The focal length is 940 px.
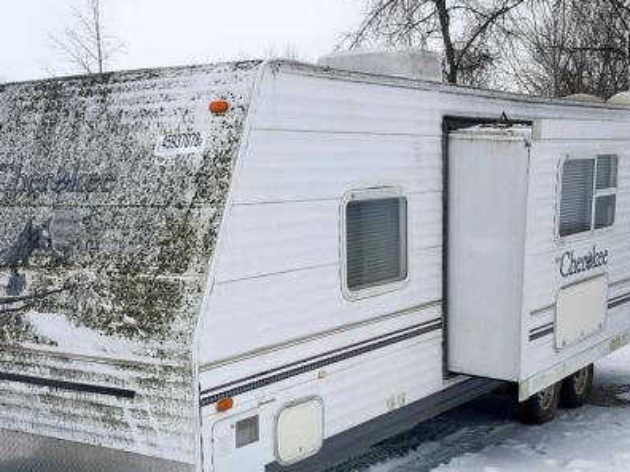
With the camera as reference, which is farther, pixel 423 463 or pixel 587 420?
pixel 587 420

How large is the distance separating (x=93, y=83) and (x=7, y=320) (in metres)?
1.47

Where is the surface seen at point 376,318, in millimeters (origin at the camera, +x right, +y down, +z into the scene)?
(389, 527, 5970)

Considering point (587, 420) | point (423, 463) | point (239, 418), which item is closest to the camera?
point (239, 418)

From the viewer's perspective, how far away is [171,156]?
5.03 m

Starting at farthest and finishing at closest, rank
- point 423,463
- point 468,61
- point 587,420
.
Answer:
point 468,61 > point 587,420 > point 423,463

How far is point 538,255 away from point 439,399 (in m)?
1.26

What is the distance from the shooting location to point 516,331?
6441 mm

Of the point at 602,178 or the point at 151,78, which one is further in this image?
the point at 602,178

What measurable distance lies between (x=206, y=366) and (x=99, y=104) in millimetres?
1757

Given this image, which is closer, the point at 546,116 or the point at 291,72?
the point at 291,72

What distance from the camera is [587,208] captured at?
744cm

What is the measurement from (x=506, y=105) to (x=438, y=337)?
2014 mm

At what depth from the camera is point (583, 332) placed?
7.53 metres

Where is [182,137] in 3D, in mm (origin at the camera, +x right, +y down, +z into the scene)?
(-714, -529, 5036)

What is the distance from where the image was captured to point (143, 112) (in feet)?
17.1

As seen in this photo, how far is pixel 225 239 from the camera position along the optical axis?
15.6 feet

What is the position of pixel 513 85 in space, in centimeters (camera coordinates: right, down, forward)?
(487, -371, 2342)

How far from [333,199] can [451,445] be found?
9.60ft

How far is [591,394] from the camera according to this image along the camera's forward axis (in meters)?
9.36

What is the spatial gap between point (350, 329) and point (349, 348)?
0.38ft

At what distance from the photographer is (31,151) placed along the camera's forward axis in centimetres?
557

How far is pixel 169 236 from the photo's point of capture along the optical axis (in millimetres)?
4867
